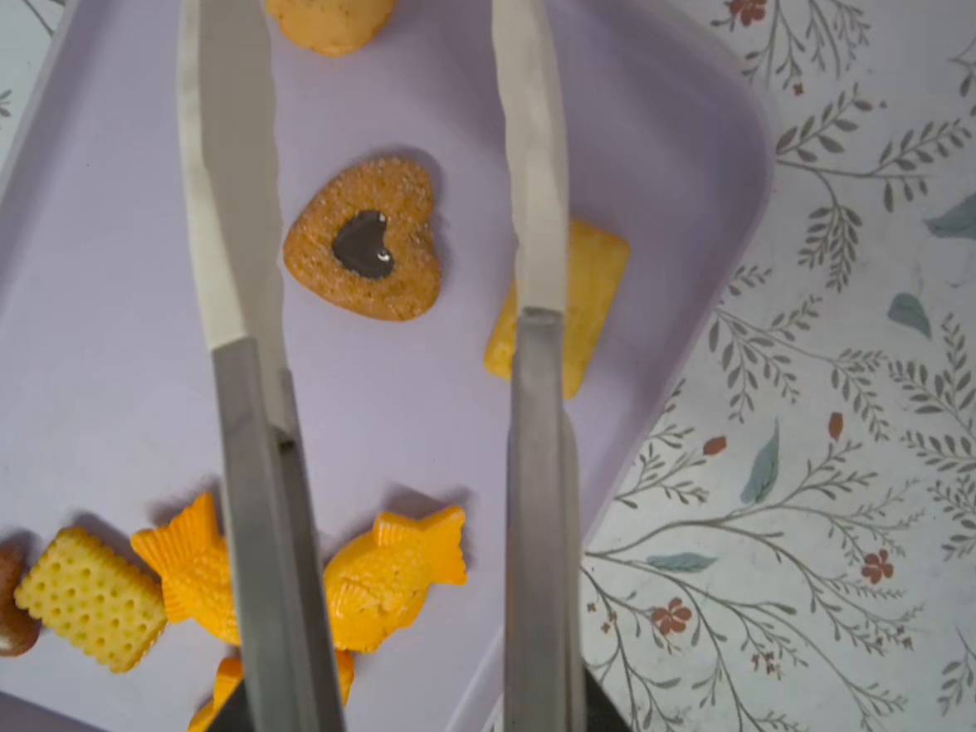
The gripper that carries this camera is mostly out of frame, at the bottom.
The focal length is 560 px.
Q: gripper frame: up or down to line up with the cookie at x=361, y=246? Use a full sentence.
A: In the end effector's frame, the vertical direction toward the cookie at x=361, y=246 is up.
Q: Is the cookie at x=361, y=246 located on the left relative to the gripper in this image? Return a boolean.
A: True
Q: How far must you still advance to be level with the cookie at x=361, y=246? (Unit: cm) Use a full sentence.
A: The remaining forward travel before the fingers are even with the cookie at x=361, y=246 is 11.8 cm.
